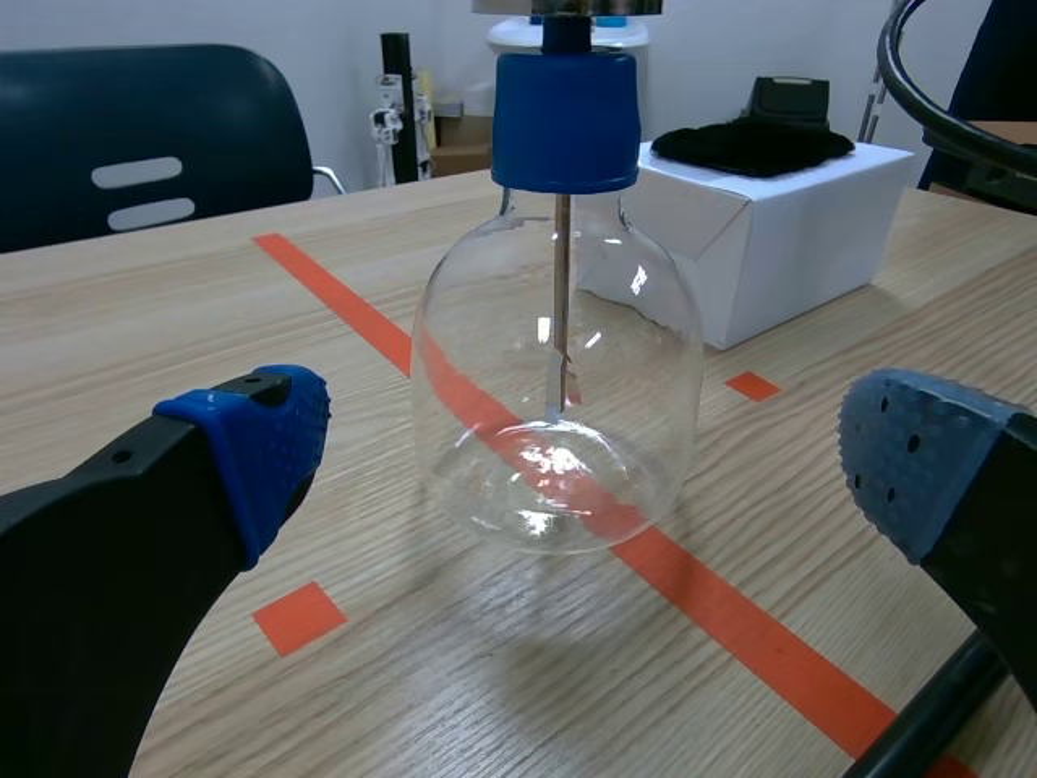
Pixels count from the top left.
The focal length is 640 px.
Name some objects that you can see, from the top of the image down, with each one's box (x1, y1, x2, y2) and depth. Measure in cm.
black chair: [0, 45, 344, 253]; 74.8 cm
black electronic device: [742, 76, 830, 130]; 226.6 cm
cardboard box: [436, 115, 493, 147]; 213.7 cm
black fuzzy cloth: [653, 118, 856, 178]; 32.6 cm
white box: [624, 144, 912, 350]; 29.4 cm
cardboard box: [431, 144, 493, 178]; 208.4 cm
clear glass flask: [412, 190, 703, 553]; 16.4 cm

